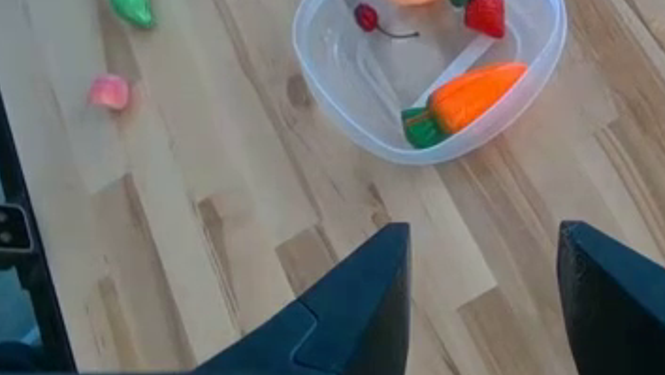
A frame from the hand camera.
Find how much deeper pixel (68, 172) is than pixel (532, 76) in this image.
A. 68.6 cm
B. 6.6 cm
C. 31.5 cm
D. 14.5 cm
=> D. 14.5 cm
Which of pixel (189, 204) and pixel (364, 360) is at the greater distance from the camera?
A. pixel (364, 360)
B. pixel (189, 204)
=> B. pixel (189, 204)
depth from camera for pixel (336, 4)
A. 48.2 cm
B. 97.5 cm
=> A. 48.2 cm
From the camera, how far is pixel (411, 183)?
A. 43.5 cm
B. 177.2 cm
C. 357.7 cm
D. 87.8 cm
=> A. 43.5 cm
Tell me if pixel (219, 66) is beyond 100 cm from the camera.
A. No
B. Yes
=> A. No
